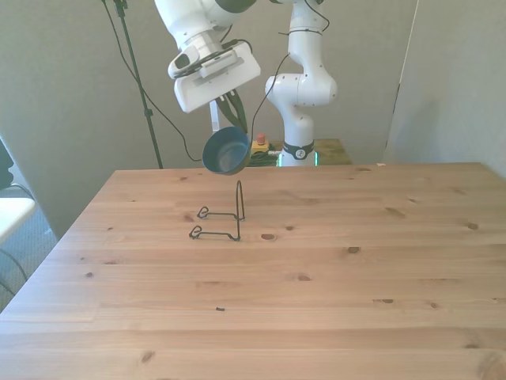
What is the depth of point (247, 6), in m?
0.640
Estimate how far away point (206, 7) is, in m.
0.659
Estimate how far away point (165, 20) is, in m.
0.642
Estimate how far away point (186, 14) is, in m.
0.626
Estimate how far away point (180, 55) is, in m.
0.641
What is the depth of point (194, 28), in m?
0.634
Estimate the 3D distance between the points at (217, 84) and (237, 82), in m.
0.046
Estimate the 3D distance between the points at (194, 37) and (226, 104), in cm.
14.9
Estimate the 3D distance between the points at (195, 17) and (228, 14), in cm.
7.2
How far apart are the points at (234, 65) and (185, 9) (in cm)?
14.4
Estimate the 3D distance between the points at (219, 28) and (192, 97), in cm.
18.2
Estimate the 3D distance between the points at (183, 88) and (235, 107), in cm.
12.1
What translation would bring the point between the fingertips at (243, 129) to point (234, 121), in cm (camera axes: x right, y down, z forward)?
-1.9, -1.4, -1.9
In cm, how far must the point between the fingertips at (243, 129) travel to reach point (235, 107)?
5.4
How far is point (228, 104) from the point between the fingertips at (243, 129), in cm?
6.6
